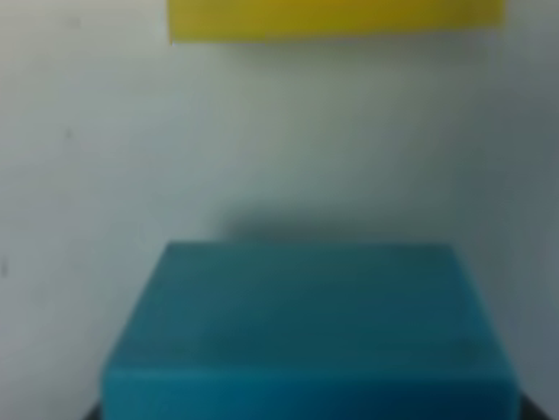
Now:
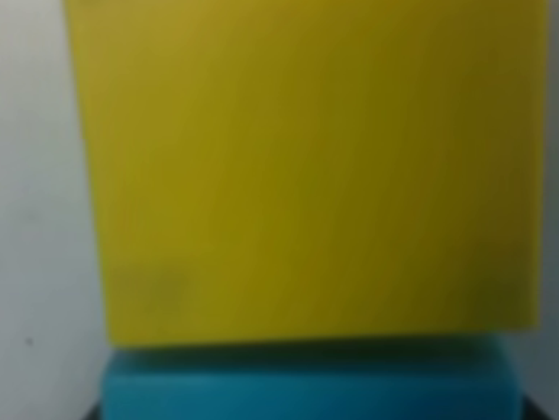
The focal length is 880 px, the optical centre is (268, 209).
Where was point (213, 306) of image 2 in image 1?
[251, 13]
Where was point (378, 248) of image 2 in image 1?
out of view
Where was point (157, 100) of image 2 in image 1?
out of view
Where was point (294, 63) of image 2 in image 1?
out of view
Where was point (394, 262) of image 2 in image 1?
out of view
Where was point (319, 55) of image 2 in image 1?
out of view
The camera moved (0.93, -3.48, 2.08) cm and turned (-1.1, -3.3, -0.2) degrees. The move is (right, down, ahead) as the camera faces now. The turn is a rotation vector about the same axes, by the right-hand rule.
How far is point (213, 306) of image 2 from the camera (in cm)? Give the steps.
Match in image 1: (251, 13)
Lens distortion: small
With the camera's turn undone = (251, 13) rotated by (1.1, 3.3, 0.2) degrees = (302, -5)
Parallax in y = -5 - 306 = -311 px
Pixels from centre = -5 - 209 = -214 px
Depth = (focal length * move down - pixels from centre * move ahead) / parallax = (880 * (-3.48) - (-214) * 2.08) / (-311) = (-3062.4 - (-445.12)) / (-311) = -2617.28 / (-311) = 8.4 cm
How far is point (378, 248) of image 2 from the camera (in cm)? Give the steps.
Match in image 1: out of view, so can't triangulate
Estimated depth: about 8.2 cm
